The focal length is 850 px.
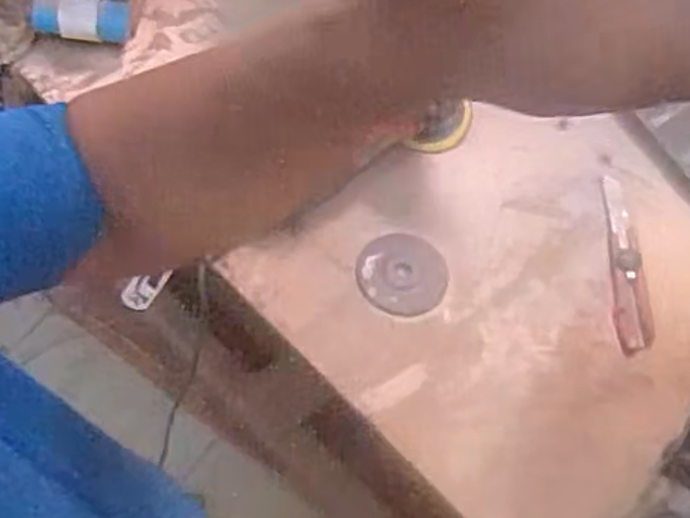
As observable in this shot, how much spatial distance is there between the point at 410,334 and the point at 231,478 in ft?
2.245

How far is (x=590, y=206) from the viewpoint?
91.0 cm

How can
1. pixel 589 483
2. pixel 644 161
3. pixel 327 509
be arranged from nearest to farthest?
pixel 589 483 → pixel 644 161 → pixel 327 509

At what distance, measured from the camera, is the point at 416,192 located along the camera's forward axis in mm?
898

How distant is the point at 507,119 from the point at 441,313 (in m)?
0.251

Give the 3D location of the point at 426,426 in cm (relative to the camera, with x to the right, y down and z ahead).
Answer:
(7.1, 14.7, 78.4)

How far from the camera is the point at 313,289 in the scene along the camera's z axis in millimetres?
838

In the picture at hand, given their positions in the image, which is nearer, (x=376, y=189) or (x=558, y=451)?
(x=558, y=451)

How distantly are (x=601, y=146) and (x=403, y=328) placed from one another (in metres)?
0.320

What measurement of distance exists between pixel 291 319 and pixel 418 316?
4.75 inches

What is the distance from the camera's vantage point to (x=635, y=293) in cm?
86.3

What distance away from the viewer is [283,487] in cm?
136.5

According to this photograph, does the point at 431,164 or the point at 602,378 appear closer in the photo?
the point at 602,378

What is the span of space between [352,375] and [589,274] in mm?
261

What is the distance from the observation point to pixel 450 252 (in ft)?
2.855

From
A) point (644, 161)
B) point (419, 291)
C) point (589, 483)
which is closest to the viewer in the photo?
point (589, 483)

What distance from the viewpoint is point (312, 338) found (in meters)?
0.813

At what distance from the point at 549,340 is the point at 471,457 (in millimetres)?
139

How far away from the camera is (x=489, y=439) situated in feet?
2.559

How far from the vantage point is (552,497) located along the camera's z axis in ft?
2.478

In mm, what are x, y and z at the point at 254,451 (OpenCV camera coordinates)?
(-146, 304, 1374)

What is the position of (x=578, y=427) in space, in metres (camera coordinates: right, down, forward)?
(0.203, 0.147, 0.790)
